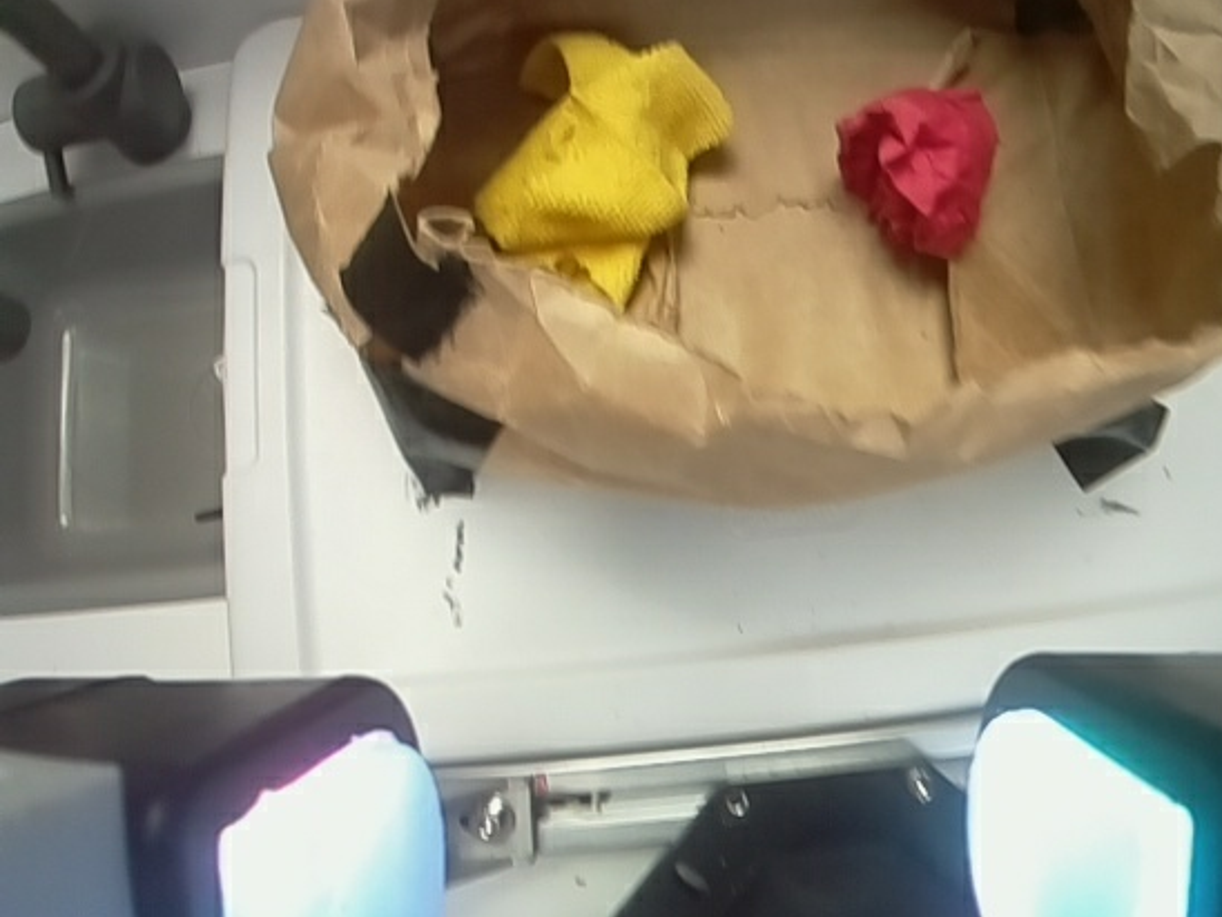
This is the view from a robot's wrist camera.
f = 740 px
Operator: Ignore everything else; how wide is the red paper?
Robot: about 52 millimeters
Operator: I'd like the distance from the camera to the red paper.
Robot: about 235 millimeters
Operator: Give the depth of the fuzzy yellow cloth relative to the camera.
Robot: about 241 millimeters
